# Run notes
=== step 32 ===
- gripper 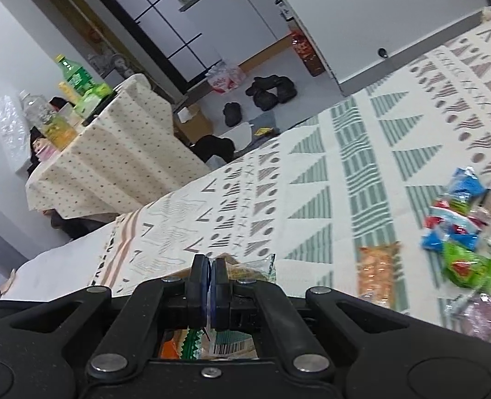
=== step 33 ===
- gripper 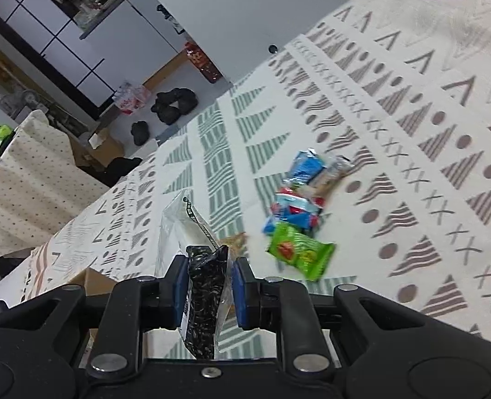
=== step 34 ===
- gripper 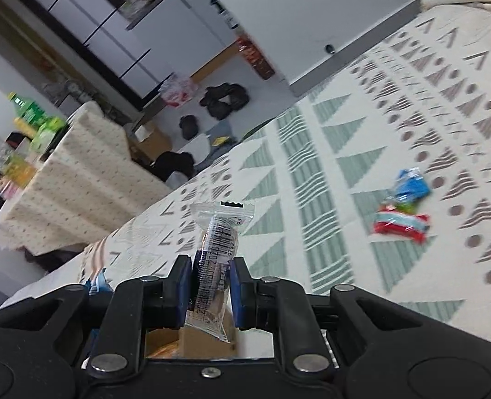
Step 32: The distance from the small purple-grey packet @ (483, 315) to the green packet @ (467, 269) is 0.049 metres.
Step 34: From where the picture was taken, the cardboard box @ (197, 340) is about 0.332 metres away.
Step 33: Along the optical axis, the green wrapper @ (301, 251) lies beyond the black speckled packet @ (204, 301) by 0.174 metres.
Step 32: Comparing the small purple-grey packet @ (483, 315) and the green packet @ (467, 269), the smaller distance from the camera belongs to the small purple-grey packet.
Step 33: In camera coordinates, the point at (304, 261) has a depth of 0.303 metres.
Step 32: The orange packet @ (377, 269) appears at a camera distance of 0.329 metres.
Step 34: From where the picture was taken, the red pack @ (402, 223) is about 0.340 metres away.
